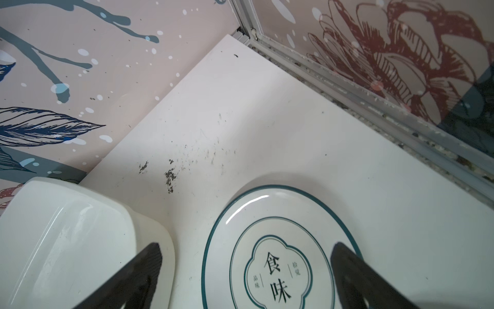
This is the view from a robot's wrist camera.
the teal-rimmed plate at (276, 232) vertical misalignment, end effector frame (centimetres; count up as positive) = -9.3
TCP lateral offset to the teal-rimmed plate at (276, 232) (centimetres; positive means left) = -4.0
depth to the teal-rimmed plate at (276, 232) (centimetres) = 21.6
